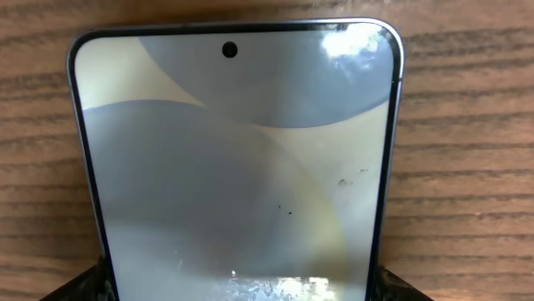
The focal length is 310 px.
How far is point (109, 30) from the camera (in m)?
0.067
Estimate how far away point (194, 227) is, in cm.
8.1
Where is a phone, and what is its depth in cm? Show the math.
Location: (236, 114)
Edge pixels: (89, 183), (387, 180)
Apparent size = sqrt((387 - 89)**2 + (183 - 180)**2) = 298 px
Actual size ~ 7.4 cm
Distance = focal length * actual size / apparent size = 310 * 7.4 / 298 = 7.7 cm
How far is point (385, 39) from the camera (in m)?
0.065
